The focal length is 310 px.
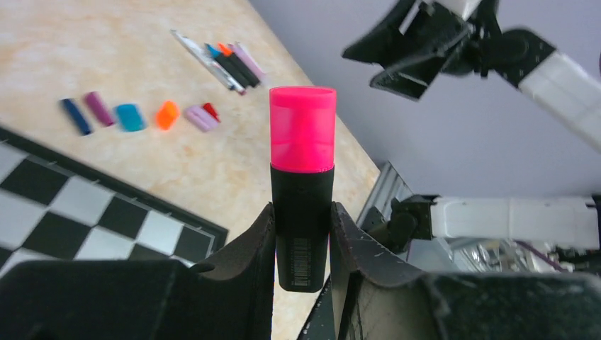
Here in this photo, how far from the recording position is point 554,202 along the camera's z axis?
15.66 inches

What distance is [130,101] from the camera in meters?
0.385

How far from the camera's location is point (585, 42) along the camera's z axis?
0.569m

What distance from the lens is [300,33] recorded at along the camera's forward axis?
77.4 cm

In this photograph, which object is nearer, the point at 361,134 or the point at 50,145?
the point at 50,145

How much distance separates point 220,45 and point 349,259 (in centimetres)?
55.9

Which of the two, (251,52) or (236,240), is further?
(251,52)

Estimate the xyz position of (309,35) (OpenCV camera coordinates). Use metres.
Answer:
(0.010, -0.340, 0.768)

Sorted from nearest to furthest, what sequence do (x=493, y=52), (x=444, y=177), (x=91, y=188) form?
(x=91, y=188), (x=493, y=52), (x=444, y=177)

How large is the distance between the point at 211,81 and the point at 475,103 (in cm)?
57.0

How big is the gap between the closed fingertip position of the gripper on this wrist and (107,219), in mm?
216

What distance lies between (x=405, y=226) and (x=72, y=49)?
1.698 ft

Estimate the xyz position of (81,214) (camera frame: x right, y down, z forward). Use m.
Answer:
(-0.192, 0.038, 0.259)

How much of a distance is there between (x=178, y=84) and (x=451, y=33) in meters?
0.373

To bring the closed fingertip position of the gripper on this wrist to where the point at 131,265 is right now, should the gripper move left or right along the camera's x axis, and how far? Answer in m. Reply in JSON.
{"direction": "left", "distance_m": 0.020}

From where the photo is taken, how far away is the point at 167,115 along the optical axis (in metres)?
0.387

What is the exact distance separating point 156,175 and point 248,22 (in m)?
0.463

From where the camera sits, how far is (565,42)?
0.580 metres

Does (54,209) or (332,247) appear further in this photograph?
(54,209)

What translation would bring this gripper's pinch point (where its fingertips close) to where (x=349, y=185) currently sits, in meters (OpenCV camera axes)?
(0.093, 0.013, 0.500)

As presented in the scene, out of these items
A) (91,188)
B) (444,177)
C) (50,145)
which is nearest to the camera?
(91,188)

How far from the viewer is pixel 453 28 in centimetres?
34.5

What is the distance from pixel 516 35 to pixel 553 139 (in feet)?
1.324

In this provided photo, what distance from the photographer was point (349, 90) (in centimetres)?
78.9

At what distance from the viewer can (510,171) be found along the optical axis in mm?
718

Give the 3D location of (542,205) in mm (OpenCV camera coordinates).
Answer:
(313, 46, 399)

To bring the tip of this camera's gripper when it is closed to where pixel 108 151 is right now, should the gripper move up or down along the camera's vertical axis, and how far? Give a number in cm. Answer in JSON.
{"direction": "up", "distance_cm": 4.0}
